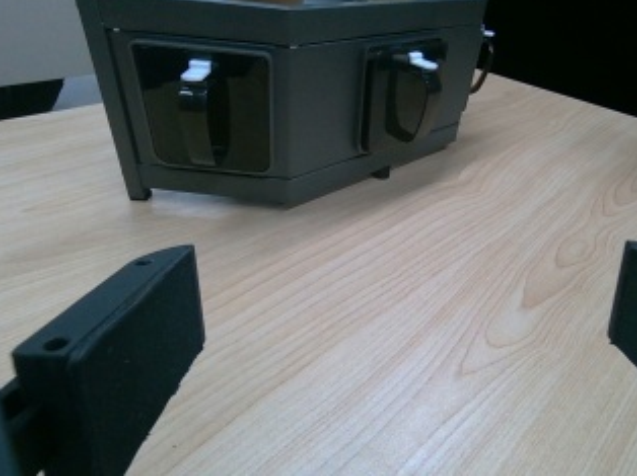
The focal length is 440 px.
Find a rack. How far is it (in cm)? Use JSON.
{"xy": [321, 112], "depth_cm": 35.0}
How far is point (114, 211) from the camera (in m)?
0.360
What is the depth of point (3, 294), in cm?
27.1
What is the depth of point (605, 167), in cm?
53.8
